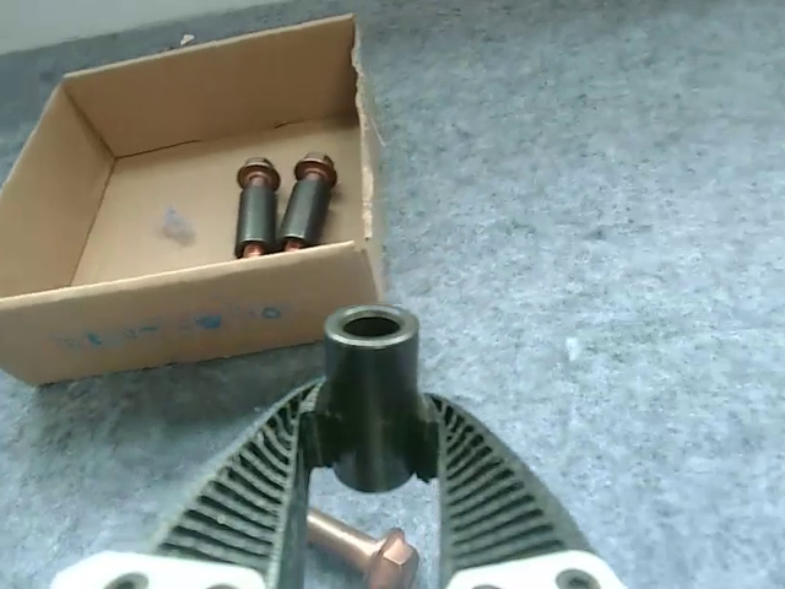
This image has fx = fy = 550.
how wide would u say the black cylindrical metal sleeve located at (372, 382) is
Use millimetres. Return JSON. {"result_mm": 20}
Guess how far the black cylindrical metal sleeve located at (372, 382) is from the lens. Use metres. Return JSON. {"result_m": 0.100}
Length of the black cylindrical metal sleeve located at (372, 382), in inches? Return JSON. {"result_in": 1.4}
